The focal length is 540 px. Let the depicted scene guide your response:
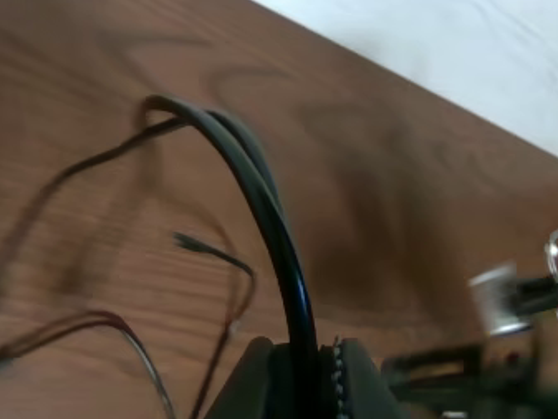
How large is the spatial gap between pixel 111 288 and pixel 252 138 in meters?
0.182

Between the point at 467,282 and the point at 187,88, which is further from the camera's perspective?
the point at 467,282

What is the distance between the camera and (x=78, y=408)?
365 millimetres

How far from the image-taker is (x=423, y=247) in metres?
0.621

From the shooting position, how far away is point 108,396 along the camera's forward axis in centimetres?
37.7

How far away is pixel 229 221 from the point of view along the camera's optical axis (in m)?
0.463

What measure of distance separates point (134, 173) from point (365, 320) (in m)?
0.270

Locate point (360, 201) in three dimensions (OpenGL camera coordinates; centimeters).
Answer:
(8.7, 0.9, -56.8)

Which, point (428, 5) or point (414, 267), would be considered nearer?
point (428, 5)

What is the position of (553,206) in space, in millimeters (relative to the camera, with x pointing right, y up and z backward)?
(450, 6, -854)

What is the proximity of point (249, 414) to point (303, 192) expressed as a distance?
455 mm

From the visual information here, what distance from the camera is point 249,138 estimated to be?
48.6cm

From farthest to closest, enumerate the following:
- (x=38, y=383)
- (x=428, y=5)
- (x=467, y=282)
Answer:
(x=467, y=282) > (x=428, y=5) > (x=38, y=383)

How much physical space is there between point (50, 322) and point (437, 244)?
1.444ft

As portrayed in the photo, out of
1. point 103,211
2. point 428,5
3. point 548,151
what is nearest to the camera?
point 103,211

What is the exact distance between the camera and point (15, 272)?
0.356 meters

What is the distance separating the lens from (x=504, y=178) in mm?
769

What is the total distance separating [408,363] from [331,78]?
0.306 m

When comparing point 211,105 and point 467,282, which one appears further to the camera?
point 467,282

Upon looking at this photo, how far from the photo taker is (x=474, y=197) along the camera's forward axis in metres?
0.711

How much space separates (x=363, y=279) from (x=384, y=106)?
0.687 feet

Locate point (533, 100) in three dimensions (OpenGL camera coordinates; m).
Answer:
(0.348, 0.149, -0.706)

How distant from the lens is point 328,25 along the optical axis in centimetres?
56.1
